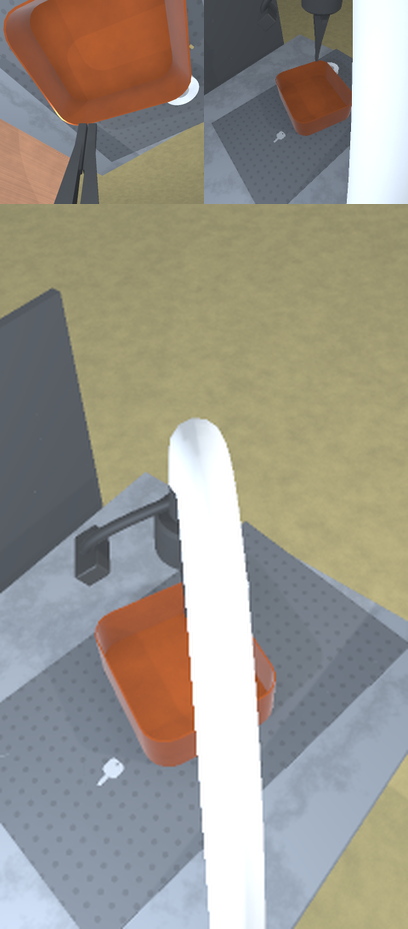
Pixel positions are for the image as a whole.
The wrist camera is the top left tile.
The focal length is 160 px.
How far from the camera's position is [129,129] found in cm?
41.4

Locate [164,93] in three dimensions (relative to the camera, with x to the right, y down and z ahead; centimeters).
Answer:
(11.1, -1.5, 28.2)

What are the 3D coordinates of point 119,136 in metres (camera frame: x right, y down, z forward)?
(0.049, 0.093, 0.430)

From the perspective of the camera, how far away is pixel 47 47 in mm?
296

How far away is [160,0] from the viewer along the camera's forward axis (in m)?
0.247

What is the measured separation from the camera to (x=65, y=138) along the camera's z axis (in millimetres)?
443

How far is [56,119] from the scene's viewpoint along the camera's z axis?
0.403 m

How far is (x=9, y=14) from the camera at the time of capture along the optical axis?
19.7cm

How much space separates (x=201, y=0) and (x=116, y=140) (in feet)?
1.141

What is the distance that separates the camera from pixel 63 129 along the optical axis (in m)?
0.422

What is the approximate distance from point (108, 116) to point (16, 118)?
0.252 meters

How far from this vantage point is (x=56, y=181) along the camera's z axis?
0.632 meters
